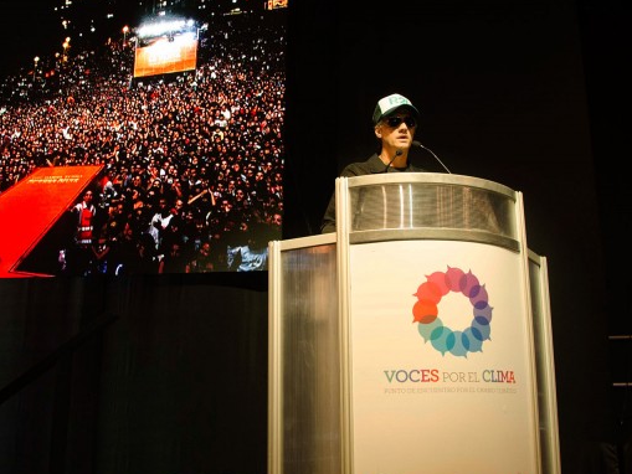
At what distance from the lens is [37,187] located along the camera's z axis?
4.26m

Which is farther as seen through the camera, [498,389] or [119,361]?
[119,361]

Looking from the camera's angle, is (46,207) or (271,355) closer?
(271,355)

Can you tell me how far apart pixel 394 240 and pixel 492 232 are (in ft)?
1.02

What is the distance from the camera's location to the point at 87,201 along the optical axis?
4.15 meters

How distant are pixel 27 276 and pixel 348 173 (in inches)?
85.5

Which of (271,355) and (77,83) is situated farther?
(77,83)

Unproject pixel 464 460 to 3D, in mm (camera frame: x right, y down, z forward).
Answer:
(391, 590, 1921)

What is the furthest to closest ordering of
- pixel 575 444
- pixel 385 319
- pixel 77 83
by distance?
pixel 77 83
pixel 575 444
pixel 385 319

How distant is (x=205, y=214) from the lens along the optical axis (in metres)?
4.02

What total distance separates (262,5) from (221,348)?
2075 mm

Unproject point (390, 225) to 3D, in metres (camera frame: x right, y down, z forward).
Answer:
(0.21, -0.03, 2.06)

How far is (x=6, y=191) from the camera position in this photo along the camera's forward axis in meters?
4.31

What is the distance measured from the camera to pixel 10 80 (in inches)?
179

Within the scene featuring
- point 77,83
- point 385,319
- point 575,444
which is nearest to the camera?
point 385,319

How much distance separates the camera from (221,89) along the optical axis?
4232 mm

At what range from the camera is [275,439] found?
2.14m

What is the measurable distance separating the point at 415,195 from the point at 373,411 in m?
0.62

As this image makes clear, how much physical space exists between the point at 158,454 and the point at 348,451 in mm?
1991

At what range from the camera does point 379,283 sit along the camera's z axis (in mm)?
2017

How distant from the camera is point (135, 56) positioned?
14.5 ft

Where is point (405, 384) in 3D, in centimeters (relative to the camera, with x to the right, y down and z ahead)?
(24, 39, 194)

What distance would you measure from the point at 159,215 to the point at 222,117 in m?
0.69
